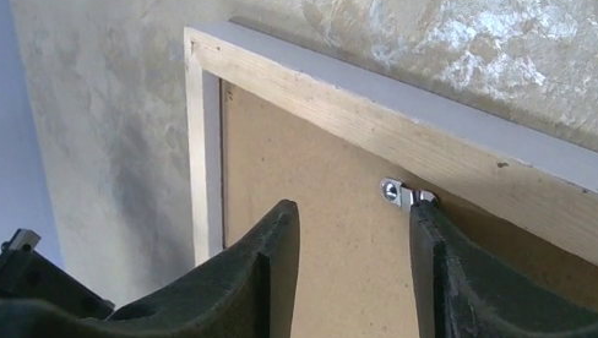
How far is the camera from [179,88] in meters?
0.281

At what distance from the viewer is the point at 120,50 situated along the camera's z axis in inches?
13.22

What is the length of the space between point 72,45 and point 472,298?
0.399m

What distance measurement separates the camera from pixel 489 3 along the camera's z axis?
0.127 metres

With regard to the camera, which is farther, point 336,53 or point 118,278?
point 118,278

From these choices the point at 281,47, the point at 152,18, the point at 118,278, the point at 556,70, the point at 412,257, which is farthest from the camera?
the point at 118,278

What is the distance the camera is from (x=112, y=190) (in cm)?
41.7

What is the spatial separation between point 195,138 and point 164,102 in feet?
0.247

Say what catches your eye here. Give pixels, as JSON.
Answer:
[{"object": "small metal clip", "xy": [404, 194]}]

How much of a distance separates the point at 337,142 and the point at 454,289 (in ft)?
0.303

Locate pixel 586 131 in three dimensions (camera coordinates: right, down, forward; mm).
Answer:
(66, -8, 115)

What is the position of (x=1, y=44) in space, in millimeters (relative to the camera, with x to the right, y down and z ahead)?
(-304, -129, 580)

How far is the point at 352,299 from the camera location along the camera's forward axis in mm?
189

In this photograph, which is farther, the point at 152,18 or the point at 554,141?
the point at 152,18

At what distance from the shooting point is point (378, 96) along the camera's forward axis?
0.146 meters

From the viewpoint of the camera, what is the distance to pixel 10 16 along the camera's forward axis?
1.891ft

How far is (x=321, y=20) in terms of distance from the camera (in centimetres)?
17.9

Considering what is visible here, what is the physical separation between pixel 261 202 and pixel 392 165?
8.0 centimetres
